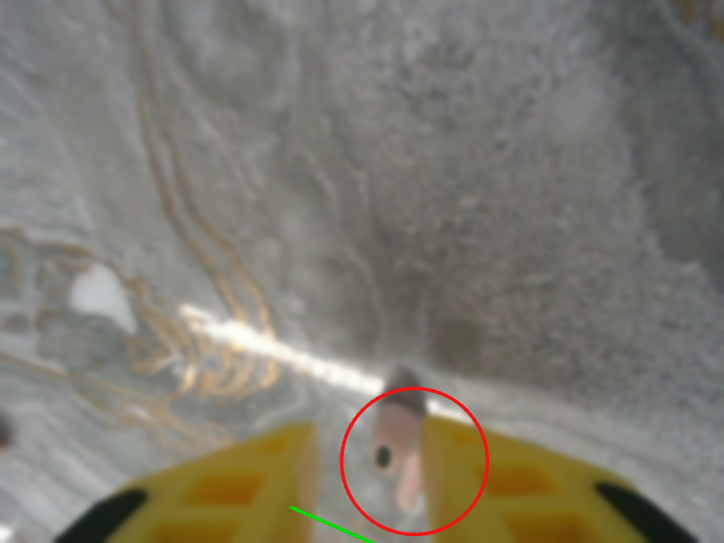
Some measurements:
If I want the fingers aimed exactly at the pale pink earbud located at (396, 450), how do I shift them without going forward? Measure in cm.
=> 0.6 cm to the right and 0.8 cm down, roughly.
